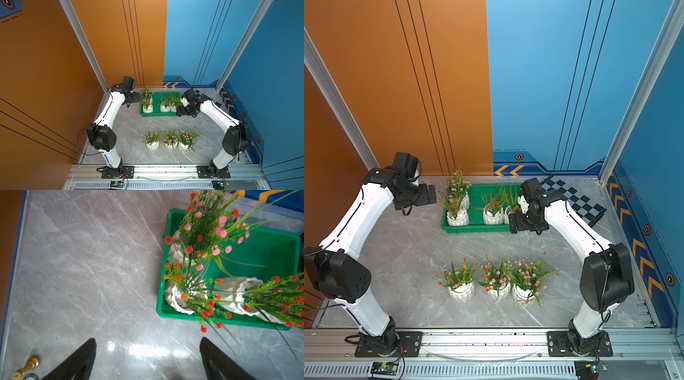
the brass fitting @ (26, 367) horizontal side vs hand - Left
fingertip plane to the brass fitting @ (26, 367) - 0.080 metres
